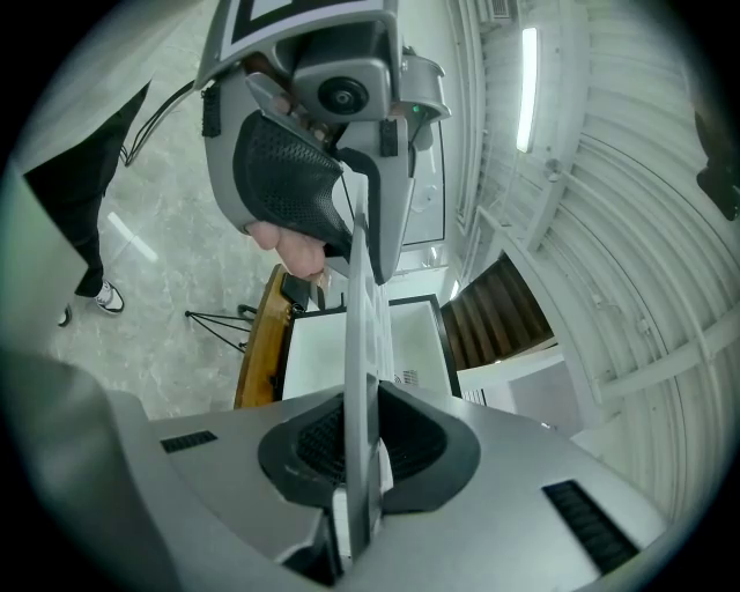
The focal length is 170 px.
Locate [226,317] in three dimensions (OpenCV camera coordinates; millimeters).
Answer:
(-1085, 182, 1066)

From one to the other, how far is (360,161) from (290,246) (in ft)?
0.220

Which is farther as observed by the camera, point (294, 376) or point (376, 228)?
point (294, 376)

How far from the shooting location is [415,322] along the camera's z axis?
0.537 m

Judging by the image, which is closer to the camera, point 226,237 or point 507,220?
point 226,237

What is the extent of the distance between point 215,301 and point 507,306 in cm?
304.1

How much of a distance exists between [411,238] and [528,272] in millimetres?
1379

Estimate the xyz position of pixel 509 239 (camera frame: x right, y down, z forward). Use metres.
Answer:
(1.691, -0.656, 1.802)

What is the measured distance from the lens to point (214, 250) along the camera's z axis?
1.005 m

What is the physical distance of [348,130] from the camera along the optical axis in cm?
8.0

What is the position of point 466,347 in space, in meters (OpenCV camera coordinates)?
(1.393, 0.814, 2.363)

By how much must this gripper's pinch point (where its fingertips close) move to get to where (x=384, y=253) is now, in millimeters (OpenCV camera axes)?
(15, -81, 15)

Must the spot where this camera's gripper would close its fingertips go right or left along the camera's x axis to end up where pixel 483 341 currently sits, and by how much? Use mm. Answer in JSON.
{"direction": "right", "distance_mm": 1549}

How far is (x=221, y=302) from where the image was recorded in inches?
42.27

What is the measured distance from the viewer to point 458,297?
2862 mm

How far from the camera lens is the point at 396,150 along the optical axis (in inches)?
3.34

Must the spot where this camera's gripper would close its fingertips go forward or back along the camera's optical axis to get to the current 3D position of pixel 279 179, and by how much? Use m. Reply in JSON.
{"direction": "back", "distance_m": 0.037}

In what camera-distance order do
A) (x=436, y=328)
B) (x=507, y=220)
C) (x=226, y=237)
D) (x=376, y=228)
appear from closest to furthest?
(x=376, y=228) → (x=436, y=328) → (x=226, y=237) → (x=507, y=220)

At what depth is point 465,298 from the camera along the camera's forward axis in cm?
270.1

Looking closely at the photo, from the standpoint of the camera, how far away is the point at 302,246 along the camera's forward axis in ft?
0.296

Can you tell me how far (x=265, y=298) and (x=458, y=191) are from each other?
3.321 meters

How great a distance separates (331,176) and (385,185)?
3.7 centimetres

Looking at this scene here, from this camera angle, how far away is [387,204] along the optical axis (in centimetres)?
10.2

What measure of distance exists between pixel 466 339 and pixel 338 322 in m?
2.504

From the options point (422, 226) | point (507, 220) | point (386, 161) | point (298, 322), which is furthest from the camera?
point (507, 220)

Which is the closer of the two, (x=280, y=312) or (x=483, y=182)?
(x=280, y=312)

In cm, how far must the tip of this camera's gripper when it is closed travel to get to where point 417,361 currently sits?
51.8
